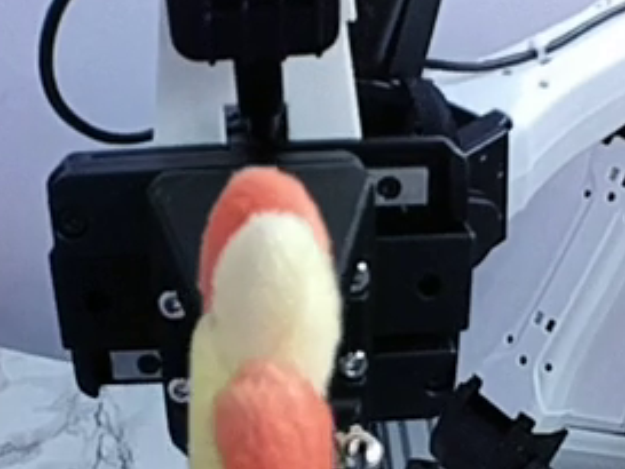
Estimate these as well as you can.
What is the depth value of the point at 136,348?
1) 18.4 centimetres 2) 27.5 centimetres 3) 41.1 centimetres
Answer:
1
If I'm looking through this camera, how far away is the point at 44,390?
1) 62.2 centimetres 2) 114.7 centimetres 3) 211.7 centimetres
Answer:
1
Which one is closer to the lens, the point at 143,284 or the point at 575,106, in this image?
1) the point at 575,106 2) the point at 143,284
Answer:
2
